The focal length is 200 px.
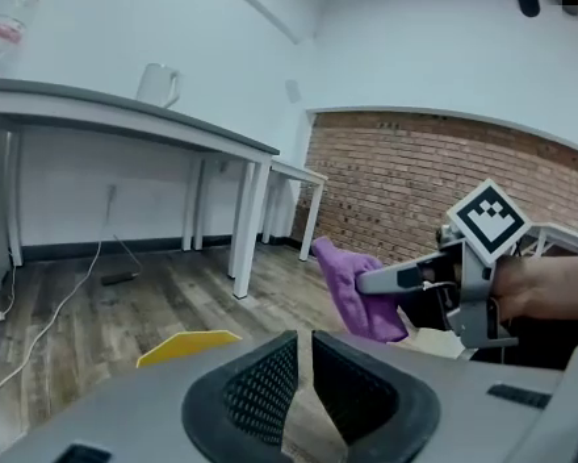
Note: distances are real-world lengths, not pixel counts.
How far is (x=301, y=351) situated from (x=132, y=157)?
4.471ft

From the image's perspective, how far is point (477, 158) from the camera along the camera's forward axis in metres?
1.027

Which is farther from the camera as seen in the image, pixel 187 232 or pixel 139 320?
pixel 187 232

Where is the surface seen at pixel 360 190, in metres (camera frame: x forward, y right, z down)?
(1.613, 0.609, -0.359)

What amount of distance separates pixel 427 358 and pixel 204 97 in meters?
1.617

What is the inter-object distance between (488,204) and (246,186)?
1.011 m

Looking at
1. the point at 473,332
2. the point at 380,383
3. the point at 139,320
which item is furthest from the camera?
the point at 139,320

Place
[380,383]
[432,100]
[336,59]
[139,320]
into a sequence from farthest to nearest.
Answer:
[336,59] > [432,100] > [139,320] > [380,383]

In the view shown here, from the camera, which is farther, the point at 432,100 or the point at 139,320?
the point at 432,100

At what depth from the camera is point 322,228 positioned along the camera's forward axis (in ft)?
6.079

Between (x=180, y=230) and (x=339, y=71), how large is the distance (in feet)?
6.459

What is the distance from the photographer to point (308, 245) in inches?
66.65

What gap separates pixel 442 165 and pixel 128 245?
2248 millimetres

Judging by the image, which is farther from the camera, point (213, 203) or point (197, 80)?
point (213, 203)

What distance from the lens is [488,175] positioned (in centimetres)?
98.9

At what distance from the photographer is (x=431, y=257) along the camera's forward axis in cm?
16.1

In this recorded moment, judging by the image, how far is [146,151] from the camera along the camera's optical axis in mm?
1038

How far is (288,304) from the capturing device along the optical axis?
100.8 centimetres

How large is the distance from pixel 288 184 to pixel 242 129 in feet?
2.204

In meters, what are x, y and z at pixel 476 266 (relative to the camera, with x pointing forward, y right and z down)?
(0.128, 0.161, 0.030)

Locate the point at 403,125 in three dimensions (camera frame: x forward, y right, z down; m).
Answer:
(1.352, 0.917, -0.874)

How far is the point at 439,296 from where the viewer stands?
0.187 m

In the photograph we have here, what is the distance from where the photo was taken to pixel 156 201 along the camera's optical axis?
1.189 m
